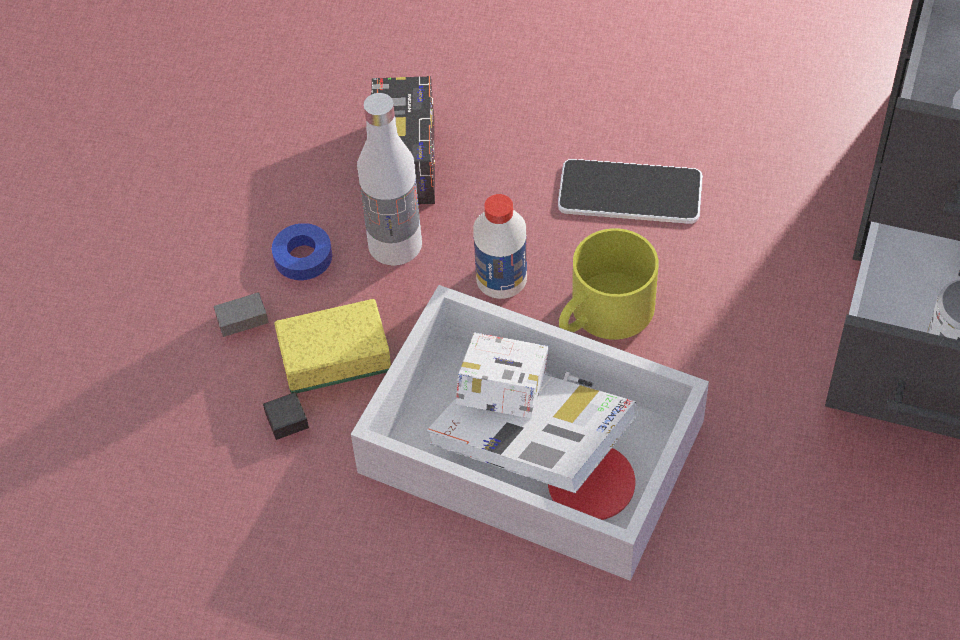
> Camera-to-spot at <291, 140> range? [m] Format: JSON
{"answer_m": 2.05}
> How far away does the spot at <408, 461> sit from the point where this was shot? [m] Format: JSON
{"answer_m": 1.72}
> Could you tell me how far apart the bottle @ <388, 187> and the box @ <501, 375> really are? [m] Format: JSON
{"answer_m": 0.24}
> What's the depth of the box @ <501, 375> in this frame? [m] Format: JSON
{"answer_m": 1.74}
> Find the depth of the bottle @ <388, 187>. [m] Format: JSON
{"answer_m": 1.83}
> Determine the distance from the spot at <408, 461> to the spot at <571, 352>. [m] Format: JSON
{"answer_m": 0.21}
